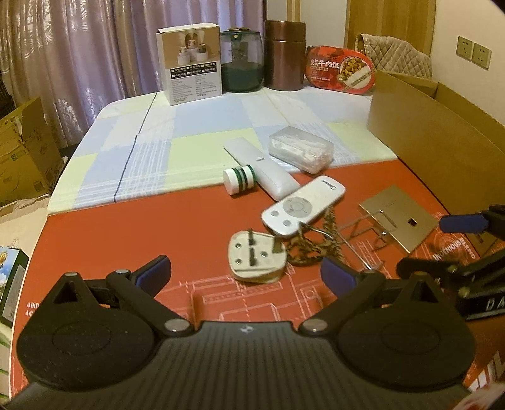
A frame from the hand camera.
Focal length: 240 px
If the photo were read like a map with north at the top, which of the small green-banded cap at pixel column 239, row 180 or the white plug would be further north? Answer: the small green-banded cap
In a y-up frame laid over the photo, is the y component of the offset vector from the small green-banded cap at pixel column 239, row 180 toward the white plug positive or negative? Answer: negative
